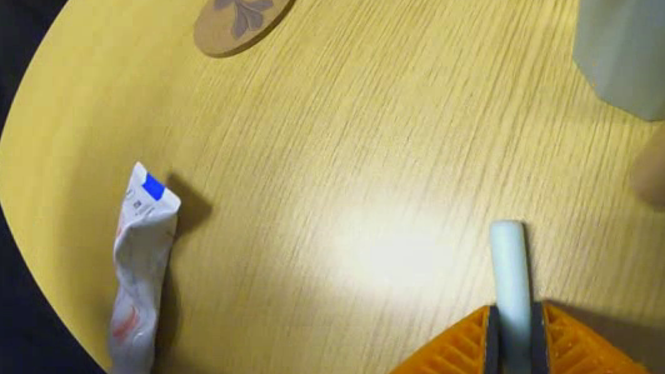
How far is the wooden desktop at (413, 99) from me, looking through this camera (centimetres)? About 16.6 centimetres.
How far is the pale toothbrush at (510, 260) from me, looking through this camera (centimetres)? About 13.0 centimetres.
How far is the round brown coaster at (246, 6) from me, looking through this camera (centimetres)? About 22.8 centimetres.
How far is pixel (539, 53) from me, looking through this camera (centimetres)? About 14.5 centimetres.
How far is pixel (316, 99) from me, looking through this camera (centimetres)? About 18.8 centimetres.
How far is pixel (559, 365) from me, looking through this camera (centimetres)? About 9.1 centimetres.
